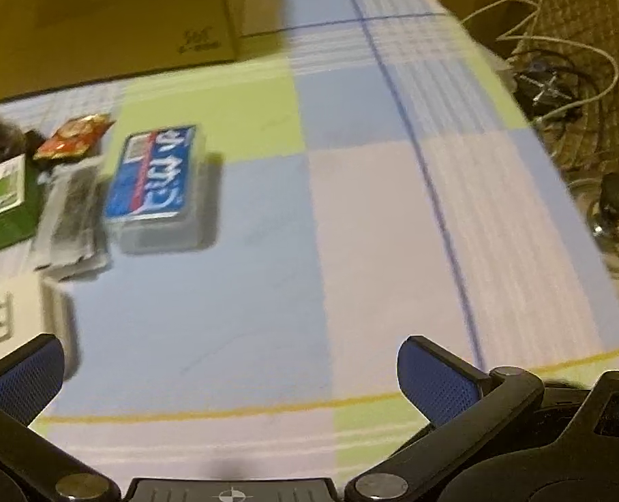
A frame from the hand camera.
the plug adapter located at <14, 322> depth (from camera) - 24 cm
pixel <454, 74> depth (from camera) - 39 cm
pixel <469, 428> depth (from camera) - 7 cm
